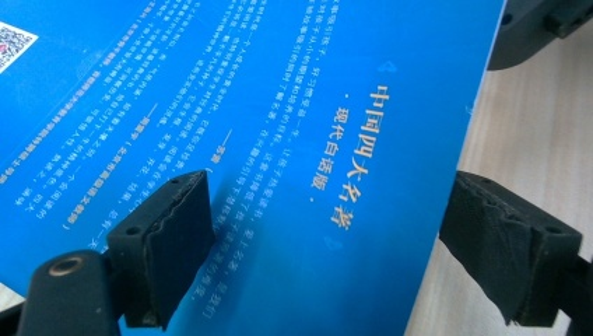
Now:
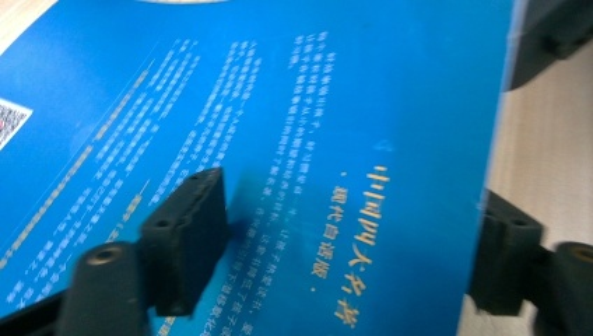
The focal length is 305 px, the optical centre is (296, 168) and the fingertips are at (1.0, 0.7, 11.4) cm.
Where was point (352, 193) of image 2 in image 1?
[353, 113]
